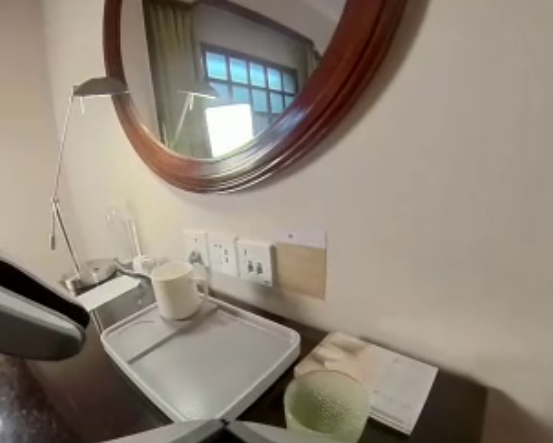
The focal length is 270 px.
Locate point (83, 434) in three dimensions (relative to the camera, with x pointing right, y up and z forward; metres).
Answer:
(-0.249, -0.276, 0.233)

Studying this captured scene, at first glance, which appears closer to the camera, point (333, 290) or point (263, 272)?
point (333, 290)

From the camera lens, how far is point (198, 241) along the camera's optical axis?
64.1 cm

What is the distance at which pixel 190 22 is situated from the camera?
0.489 meters

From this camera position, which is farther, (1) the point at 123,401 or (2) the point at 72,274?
(2) the point at 72,274

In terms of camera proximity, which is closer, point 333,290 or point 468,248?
point 468,248

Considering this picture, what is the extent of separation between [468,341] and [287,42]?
1.613ft

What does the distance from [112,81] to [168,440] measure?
0.635m

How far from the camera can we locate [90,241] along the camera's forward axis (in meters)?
1.199

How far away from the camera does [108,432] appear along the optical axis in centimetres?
24.4

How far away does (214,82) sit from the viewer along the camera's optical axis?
0.494 metres

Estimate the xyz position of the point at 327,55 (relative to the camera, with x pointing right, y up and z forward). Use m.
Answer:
(0.073, 0.222, 0.358)

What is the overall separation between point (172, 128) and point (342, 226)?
0.434 meters

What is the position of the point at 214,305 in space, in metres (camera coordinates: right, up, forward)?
(-0.123, -0.169, 0.524)

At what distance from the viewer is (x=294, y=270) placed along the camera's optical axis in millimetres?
493

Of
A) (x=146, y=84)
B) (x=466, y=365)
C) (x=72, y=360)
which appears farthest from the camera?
(x=146, y=84)

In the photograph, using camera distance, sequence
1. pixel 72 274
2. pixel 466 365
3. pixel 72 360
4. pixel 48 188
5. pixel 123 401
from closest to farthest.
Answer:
pixel 123 401, pixel 466 365, pixel 72 360, pixel 72 274, pixel 48 188

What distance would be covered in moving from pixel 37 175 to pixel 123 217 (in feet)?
2.387

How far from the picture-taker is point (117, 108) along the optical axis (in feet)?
2.291

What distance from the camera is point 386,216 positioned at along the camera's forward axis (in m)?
0.381

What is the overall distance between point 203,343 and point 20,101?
4.860ft

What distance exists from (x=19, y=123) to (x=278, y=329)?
150.3cm

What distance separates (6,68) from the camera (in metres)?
0.896
